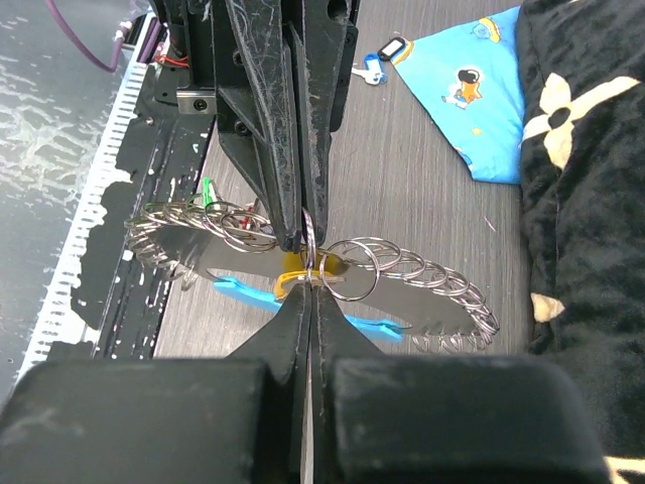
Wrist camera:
- How much distance separates the camera from the point at [333, 341]? A rough figure will do.
- 90 mm.
- Is the point at [54, 115] located more distant from the camera compared to the point at [22, 337]? (Y/N)
- Y.
- Which one is less deep in the scene, the point at [339, 346] or the point at [221, 177]?
- The point at [339, 346].
